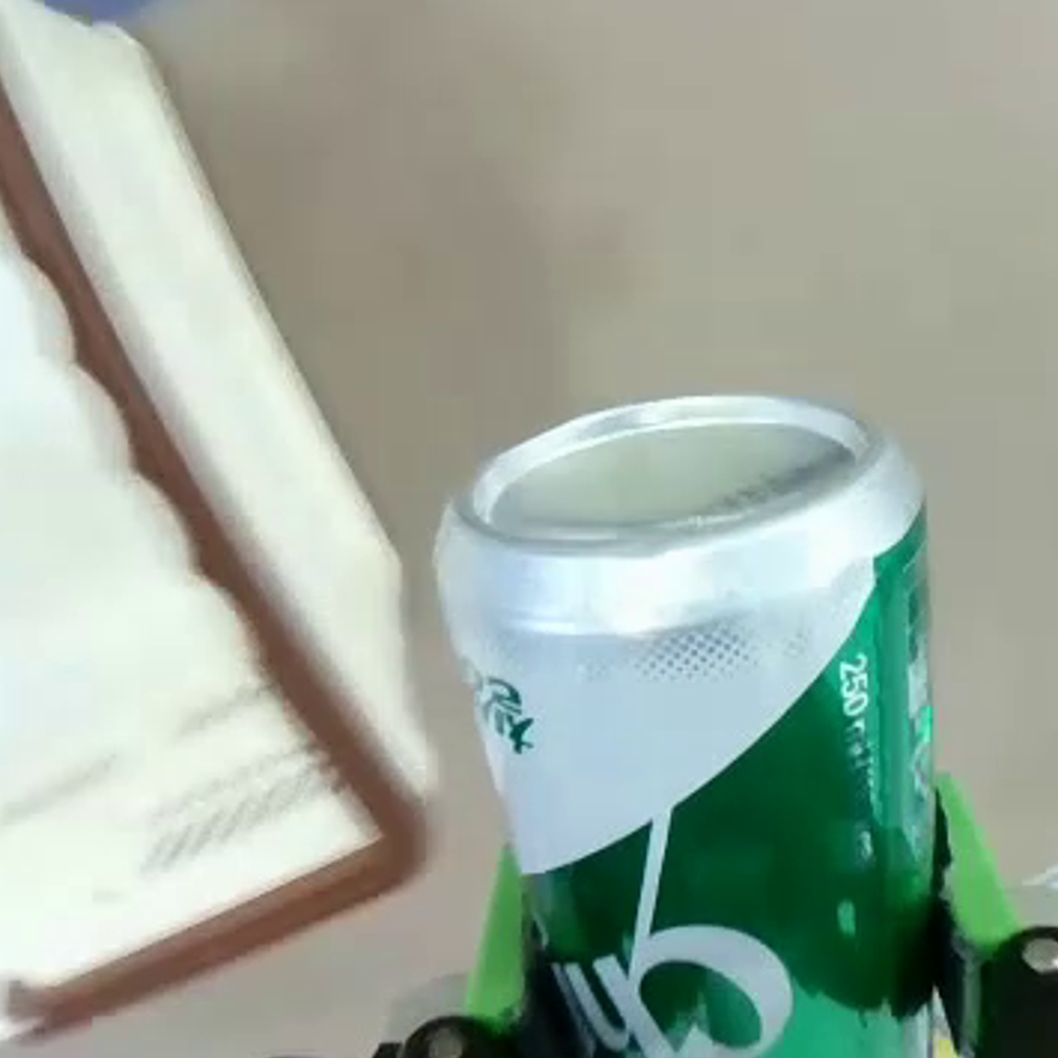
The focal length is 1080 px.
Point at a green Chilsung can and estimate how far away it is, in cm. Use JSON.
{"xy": [686, 582], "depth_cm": 9.3}
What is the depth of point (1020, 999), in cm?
9.3
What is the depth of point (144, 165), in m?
0.30
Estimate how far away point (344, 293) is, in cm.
39.8
